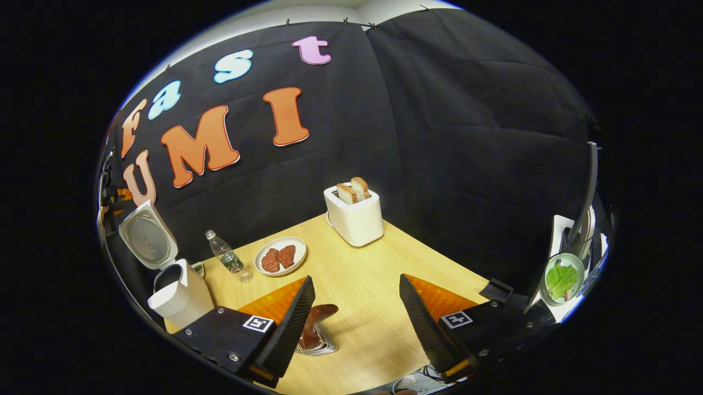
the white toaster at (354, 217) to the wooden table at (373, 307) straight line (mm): 261
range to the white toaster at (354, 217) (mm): 462
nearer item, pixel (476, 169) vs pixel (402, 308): pixel (402, 308)
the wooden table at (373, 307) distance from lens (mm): 311
